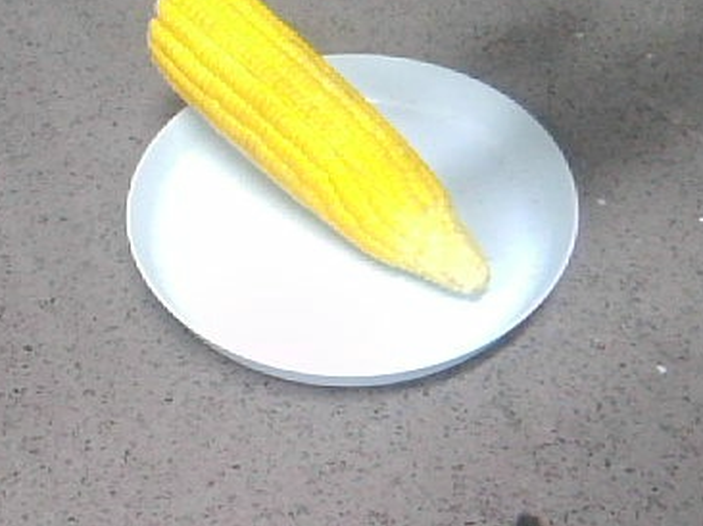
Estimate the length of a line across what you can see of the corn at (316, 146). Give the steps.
Physical size ≈ 4.6 cm
Opposite edges: (282, 185), (361, 96)
Apparent size = √((361 - 282)² + (185 - 96)²) = 119 px
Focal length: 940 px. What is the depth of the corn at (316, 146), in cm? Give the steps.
Distance = focal length × physical size / apparent size = 940 × 4.6 / 119 = 36.3 cm
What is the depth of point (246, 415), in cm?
35.2
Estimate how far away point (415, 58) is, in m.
0.47
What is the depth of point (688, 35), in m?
0.46
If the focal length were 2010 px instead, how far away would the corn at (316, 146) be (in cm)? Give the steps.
Distance = focal length × physical size / apparent size = 2010 × 4.6 / 119 = 77.7 cm
